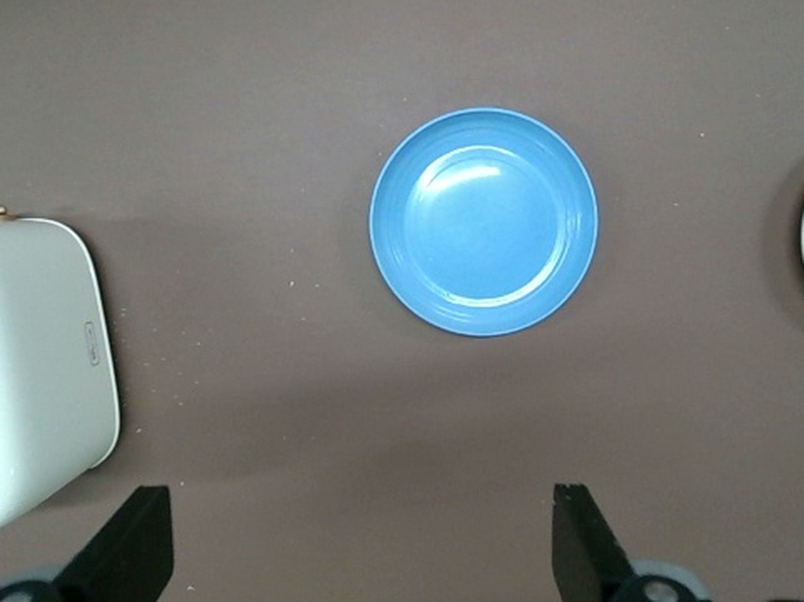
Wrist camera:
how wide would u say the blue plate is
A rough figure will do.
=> 8in
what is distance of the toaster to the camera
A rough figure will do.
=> 18in
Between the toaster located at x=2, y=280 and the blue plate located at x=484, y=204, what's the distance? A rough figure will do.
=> 15in
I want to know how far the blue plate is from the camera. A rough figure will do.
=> 23in
